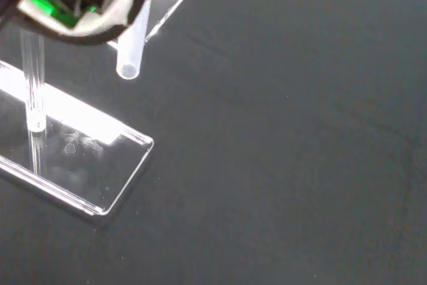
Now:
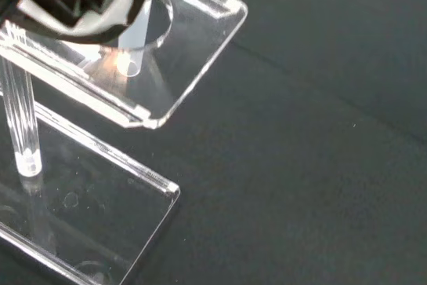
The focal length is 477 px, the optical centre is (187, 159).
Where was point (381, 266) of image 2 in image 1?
[307, 194]
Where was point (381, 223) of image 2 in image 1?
[308, 165]
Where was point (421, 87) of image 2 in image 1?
[340, 69]
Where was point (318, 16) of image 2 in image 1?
[258, 17]
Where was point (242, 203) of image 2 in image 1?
[202, 152]
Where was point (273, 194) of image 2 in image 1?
[225, 145]
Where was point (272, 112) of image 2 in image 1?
[223, 88]
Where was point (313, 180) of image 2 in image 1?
[255, 135]
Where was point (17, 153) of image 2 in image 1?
[29, 110]
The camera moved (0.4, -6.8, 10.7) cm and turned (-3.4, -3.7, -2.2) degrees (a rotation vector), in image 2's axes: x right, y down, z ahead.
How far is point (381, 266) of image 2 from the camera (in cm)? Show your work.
Same point in image 1: (307, 194)
Lens distortion: small
Corrected for the turn = (307, 194) rotated by (3.4, 3.7, 2.2) degrees = (339, 171)
Disparity in y = 171 - 266 = -95 px
Pixels from centre = 171 - 159 = 12 px
Depth = (focal length * move down - pixels from centre * move ahead) / disparity = (477 * (-6.8) - 12 * 10.7) / (-95) = (-3243.6 - 128.4) / (-95) = -3372 / (-95) = 35.5 cm
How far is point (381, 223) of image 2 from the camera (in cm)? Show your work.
Same point in image 1: (308, 165)
Lens distortion: small
Corrected for the turn = (308, 165) rotated by (3.4, 3.7, 2.2) degrees = (342, 142)
Disparity in y = 142 - 223 = -81 px
Pixels from centre = 142 - 159 = -17 px
Depth = (focal length * move down - pixels from centre * move ahead) / disparity = (477 * (-6.8) - (-17) * 10.7) / (-81) = (-3243.6 - (-181.9)) / (-81) = -3061.7 / (-81) = 37.8 cm
